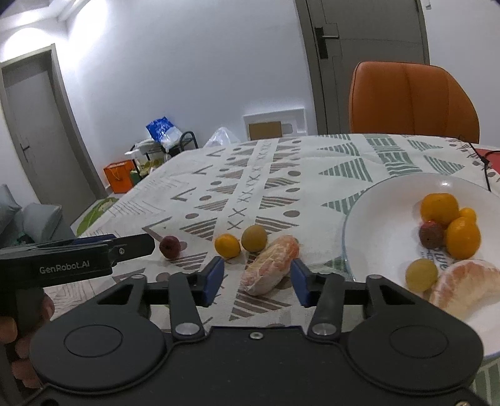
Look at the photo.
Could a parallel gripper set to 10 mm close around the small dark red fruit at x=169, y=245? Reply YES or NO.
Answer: NO.
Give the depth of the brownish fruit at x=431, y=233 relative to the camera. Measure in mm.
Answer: 163
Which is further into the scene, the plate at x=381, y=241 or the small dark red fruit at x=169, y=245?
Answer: small dark red fruit
